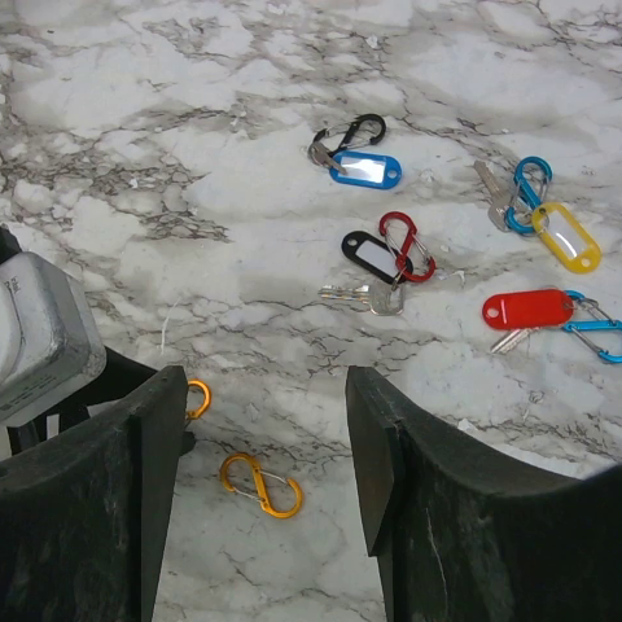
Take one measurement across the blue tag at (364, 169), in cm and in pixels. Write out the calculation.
Actual size ≈ 3.9 cm
Endpoints: (343, 167), (400, 174)
Size in the image = sqrt((400 - 343)^2 + (174 - 167)^2) = 57 px
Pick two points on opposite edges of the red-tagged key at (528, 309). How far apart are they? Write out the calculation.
Actual size ≈ 2.0 cm
Endpoints: (527, 292), (530, 327)
Size in the image = sqrt((530 - 527)^2 + (327 - 292)^2) = 35 px
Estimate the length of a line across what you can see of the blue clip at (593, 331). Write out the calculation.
Actual size ≈ 2.0 cm
Endpoints: (585, 343), (607, 314)
Size in the image = sqrt((607 - 585)^2 + (343 - 314)^2) = 36 px
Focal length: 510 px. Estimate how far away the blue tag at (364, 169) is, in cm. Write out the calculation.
Distance from the camera = focal length * actual size / size in the image = 510 * 3.9 / 57 = 34.9 cm
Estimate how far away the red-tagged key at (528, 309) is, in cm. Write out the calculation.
Distance from the camera = focal length * actual size / size in the image = 510 * 2.0 / 35 = 29.1 cm
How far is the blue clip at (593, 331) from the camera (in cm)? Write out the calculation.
Distance from the camera = focal length * actual size / size in the image = 510 * 2.0 / 36 = 28.3 cm
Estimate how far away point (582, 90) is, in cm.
33.5
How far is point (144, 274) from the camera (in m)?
0.35
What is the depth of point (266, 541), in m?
0.29
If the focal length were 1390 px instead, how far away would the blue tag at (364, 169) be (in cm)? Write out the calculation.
Distance from the camera = focal length * actual size / size in the image = 1390 * 3.9 / 57 = 95.1 cm
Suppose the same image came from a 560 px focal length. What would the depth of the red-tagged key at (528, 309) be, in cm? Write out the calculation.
Distance from the camera = focal length * actual size / size in the image = 560 * 2.0 / 35 = 32.0 cm
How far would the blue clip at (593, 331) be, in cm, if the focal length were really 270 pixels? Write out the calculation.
Distance from the camera = focal length * actual size / size in the image = 270 * 2.0 / 36 = 15.0 cm
